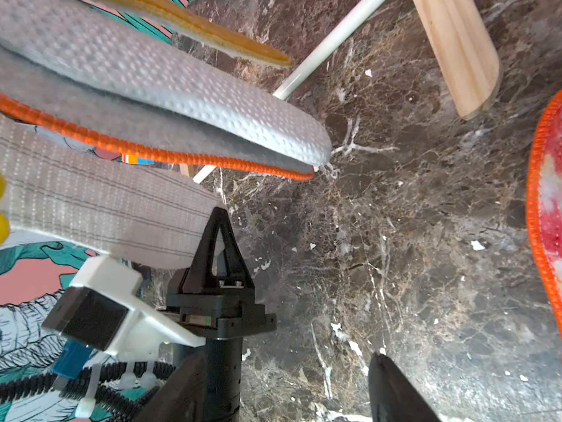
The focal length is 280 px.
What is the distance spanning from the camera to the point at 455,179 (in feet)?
0.65

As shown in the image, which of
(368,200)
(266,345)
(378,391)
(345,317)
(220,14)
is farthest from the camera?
(220,14)

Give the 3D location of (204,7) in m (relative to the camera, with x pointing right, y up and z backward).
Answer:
(-0.128, 0.315, -0.461)

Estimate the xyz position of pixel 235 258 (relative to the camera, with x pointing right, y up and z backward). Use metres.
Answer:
(-0.043, -0.043, -0.267)

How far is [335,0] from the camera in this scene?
27.0 centimetres

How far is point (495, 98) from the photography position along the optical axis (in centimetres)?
18.0

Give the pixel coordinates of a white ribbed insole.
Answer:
(61, 198)

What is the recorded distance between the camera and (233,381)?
0.22 m

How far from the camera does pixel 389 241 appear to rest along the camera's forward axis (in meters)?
0.24

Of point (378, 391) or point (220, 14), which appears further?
point (220, 14)

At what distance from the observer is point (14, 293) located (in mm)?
632

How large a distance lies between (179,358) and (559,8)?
0.32 meters

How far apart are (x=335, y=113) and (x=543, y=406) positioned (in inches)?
9.83

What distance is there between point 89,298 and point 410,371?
0.24 meters

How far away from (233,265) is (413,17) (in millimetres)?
248

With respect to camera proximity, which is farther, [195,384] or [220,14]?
[220,14]

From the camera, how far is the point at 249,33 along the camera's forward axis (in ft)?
1.23

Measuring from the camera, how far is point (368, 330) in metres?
0.25
